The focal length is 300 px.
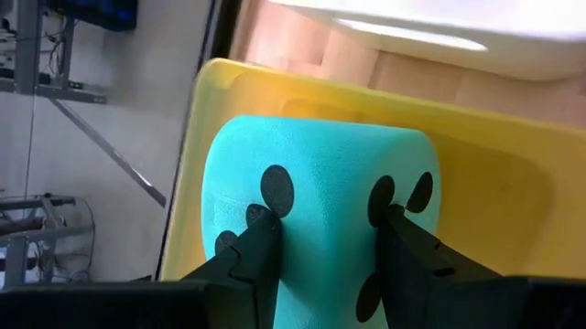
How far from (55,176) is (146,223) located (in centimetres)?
190.8

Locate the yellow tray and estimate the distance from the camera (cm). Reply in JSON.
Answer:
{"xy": [513, 183], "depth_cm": 13.5}

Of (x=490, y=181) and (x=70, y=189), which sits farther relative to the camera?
(x=70, y=189)

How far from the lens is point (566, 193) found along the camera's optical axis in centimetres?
12.5

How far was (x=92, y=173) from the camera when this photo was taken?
2.544 meters

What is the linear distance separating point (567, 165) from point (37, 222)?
3.554m

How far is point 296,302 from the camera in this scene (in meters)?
0.089

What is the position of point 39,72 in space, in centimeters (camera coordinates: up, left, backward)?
(67.5, 182.2, -208.8)

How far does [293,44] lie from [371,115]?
83 millimetres

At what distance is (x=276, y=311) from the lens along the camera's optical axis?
0.305 feet

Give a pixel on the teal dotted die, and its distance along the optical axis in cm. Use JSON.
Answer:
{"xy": [320, 174], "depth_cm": 8.3}

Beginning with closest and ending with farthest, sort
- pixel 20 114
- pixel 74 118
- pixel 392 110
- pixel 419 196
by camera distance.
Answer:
pixel 419 196 < pixel 392 110 < pixel 74 118 < pixel 20 114

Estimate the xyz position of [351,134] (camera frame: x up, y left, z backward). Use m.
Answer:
(0.010, -0.017, -0.092)

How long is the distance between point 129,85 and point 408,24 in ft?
7.902

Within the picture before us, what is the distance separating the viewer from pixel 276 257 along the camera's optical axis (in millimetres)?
85

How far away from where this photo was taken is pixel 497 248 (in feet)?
0.458

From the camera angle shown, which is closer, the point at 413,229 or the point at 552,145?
the point at 413,229

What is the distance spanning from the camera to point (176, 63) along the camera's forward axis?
5.746 feet

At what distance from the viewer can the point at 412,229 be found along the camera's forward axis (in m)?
0.083
